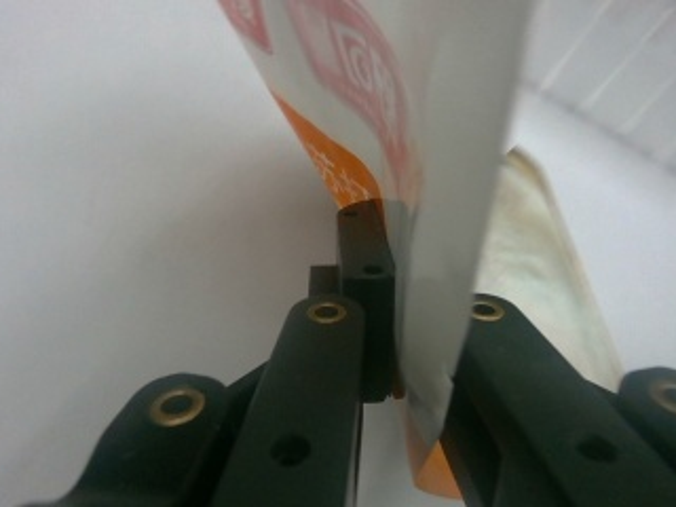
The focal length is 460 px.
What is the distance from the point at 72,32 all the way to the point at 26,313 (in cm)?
14.4

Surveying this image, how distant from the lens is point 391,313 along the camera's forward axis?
0.084m

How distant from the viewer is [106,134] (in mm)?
184

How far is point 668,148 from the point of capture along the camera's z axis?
0.256m

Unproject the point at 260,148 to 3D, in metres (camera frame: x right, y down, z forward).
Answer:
(-0.033, -0.045, 0.199)

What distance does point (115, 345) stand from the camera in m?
0.139

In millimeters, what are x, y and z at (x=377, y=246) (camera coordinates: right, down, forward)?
(8, -2, 95)

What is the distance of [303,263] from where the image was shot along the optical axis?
171mm

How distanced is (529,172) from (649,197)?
0.257ft

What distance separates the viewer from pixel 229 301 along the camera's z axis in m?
0.156

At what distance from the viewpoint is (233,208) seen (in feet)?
0.582

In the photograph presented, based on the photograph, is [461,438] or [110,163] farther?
[110,163]

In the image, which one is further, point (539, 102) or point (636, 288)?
point (539, 102)

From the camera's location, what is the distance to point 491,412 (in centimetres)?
6.0

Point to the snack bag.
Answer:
(396, 136)

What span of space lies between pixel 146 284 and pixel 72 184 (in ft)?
0.165

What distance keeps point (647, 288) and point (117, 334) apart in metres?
0.221

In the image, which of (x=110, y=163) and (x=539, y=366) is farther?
(x=110, y=163)
